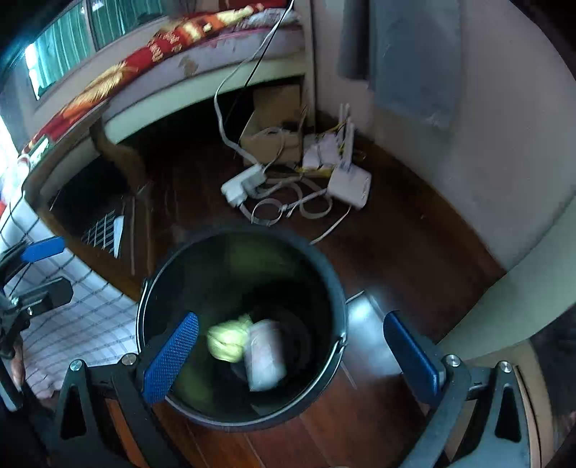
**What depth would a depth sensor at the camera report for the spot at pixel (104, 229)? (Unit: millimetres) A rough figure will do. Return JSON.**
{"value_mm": 540}

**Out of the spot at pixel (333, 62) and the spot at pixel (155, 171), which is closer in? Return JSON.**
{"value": "spot at pixel (333, 62)"}

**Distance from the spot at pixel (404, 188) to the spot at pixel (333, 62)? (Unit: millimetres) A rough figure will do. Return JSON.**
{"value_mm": 520}

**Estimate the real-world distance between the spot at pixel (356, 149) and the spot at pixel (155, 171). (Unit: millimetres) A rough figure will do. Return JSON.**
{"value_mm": 855}

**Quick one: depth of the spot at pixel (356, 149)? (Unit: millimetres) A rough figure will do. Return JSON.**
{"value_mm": 720}

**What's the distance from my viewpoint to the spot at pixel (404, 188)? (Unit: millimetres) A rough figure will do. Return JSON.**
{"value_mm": 601}

